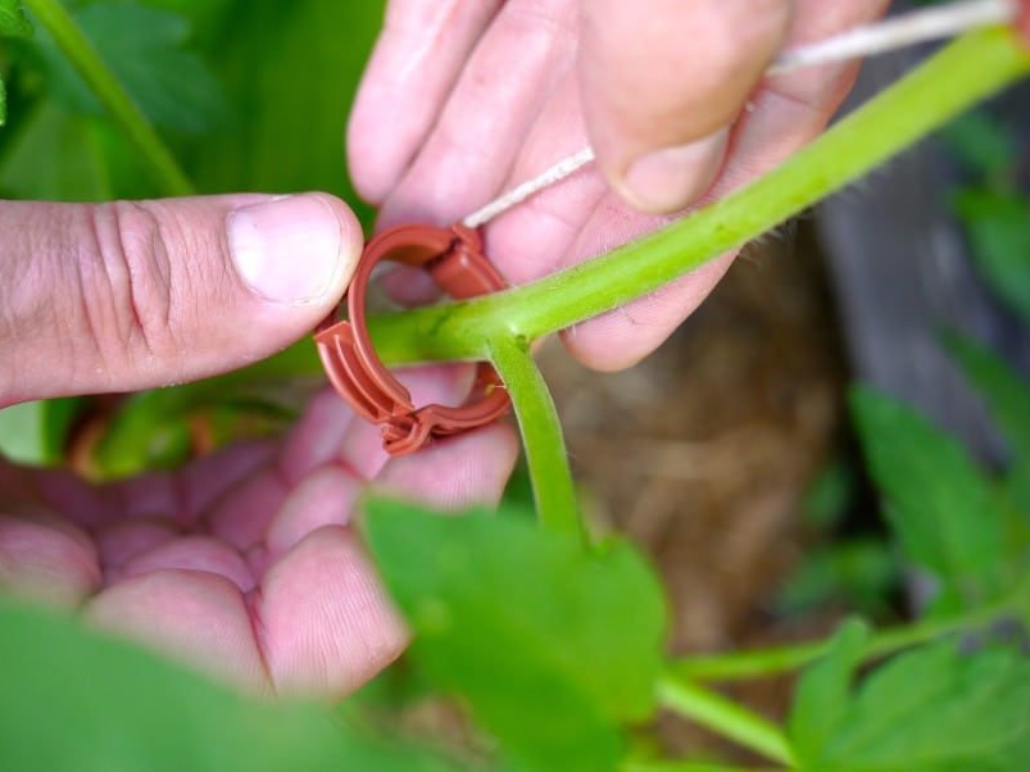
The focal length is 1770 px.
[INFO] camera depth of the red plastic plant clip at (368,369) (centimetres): 23.6
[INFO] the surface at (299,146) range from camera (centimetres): 33.1
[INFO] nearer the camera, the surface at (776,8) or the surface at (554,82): surface at (776,8)
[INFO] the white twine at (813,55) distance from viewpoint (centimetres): 20.7
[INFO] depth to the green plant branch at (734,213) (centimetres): 21.6
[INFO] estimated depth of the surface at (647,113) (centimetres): 21.0
